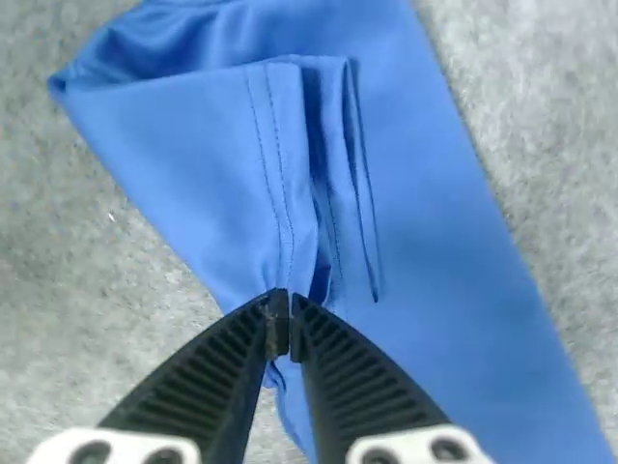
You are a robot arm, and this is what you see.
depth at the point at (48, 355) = 21 centimeters
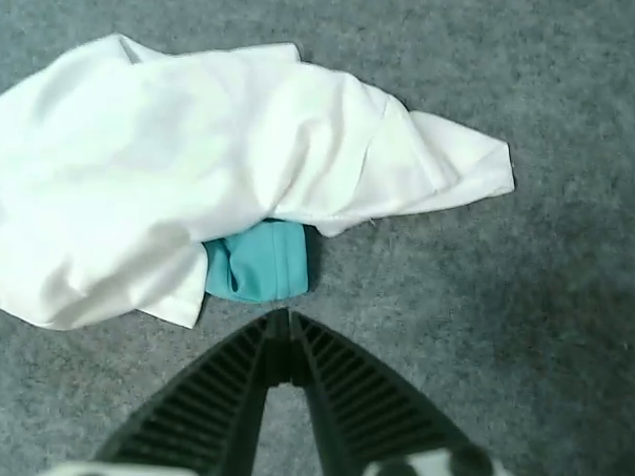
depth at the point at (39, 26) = 35 centimeters
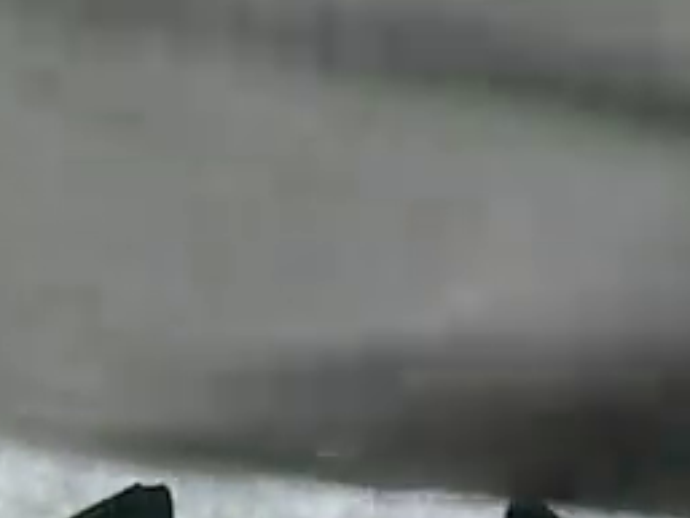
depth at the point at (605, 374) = 15 centimeters
